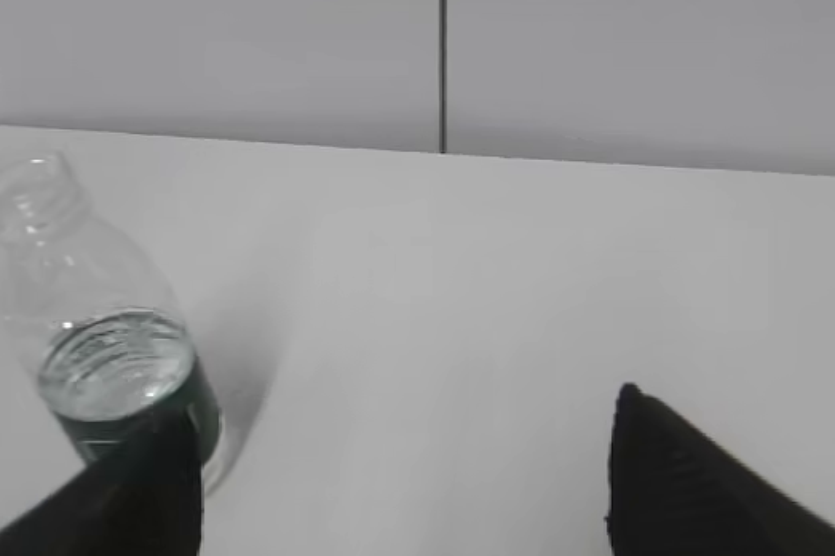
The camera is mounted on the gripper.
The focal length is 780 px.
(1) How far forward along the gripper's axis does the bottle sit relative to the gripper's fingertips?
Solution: 15.1 centimeters
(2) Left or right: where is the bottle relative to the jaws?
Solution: Left
